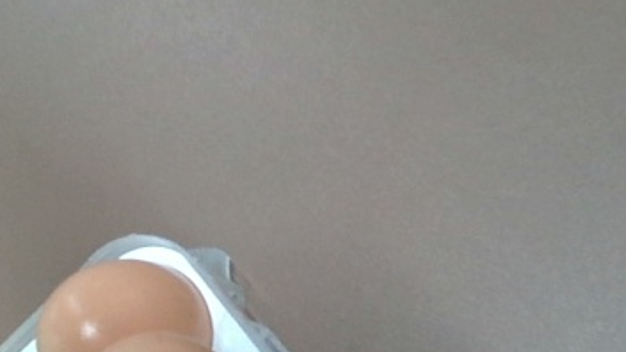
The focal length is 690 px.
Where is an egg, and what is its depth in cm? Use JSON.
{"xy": [114, 299], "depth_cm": 17.0}
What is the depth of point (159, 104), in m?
0.258
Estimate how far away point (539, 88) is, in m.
0.206
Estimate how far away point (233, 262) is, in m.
0.225
